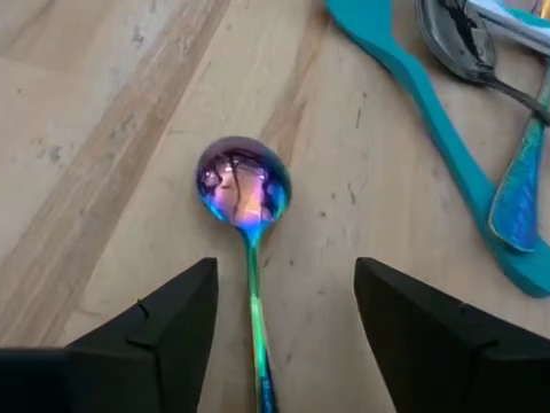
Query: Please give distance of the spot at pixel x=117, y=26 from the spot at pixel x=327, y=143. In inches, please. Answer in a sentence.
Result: distance from the spot at pixel x=117, y=26 to the spot at pixel x=327, y=143 is roughly 4.1 in
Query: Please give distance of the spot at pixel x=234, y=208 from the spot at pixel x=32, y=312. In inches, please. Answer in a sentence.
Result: distance from the spot at pixel x=234, y=208 to the spot at pixel x=32, y=312 is roughly 2.5 in
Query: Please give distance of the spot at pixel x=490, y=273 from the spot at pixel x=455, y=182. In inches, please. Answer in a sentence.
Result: distance from the spot at pixel x=490, y=273 to the spot at pixel x=455, y=182 is roughly 1.4 in
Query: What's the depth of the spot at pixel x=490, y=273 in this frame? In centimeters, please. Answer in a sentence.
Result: The z-distance from the camera to the spot at pixel x=490, y=273 is 13.2 cm.
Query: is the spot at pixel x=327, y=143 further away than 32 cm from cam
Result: No
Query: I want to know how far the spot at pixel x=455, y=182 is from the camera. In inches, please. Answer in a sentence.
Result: The spot at pixel x=455, y=182 appears at a camera distance of 5.8 in.
